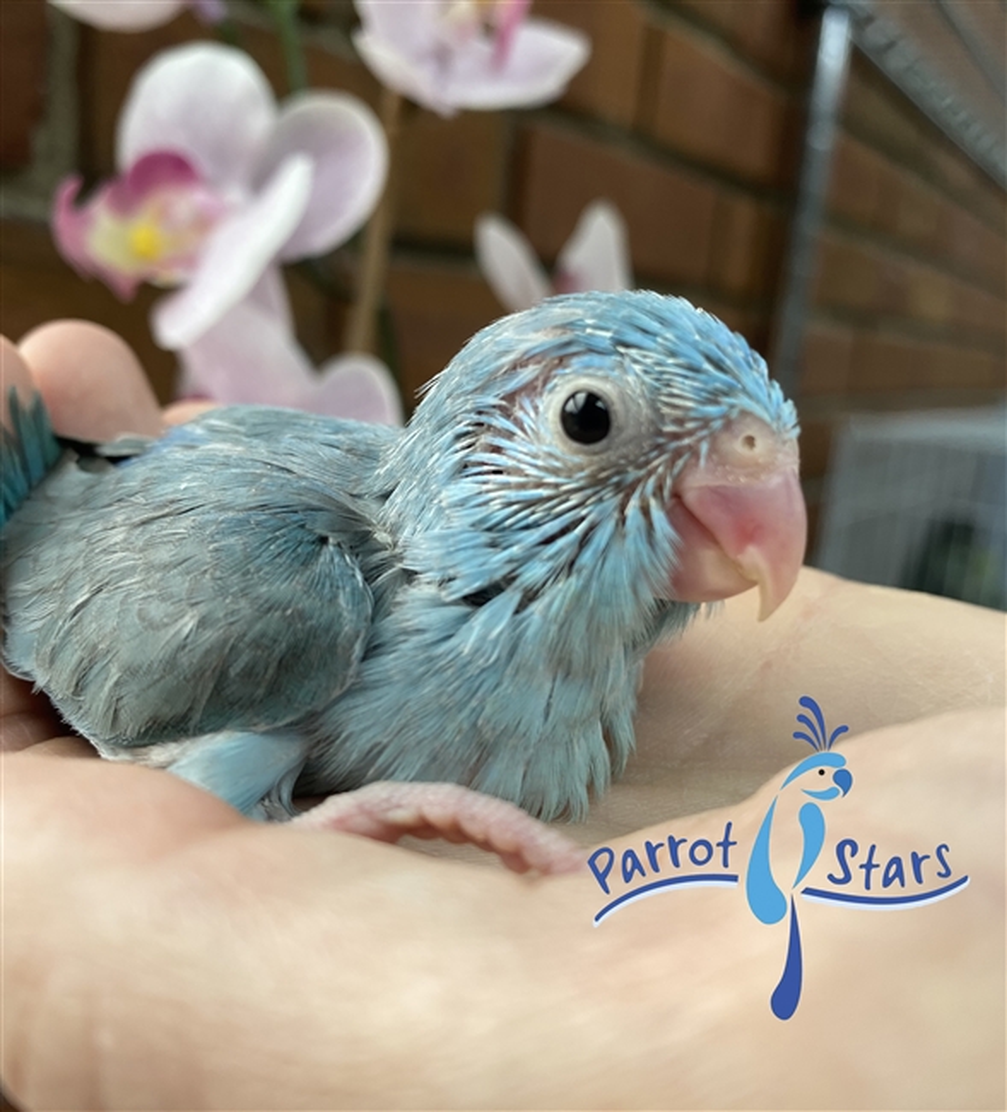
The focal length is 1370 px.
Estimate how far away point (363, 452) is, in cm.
24.2
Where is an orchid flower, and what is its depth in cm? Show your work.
Location: (221, 187)
Edge pixels: (70, 262), (371, 112)
Size in the image = sqrt((371 - 70)**2 + (262 - 112)**2) = 336 px
Actual size ~ 7.0 cm
Depth = focal length * actual size / size in the image = 1370 * 7.0 / 336 = 28.5 cm
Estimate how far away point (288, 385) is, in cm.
30.1
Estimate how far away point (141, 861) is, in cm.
16.6
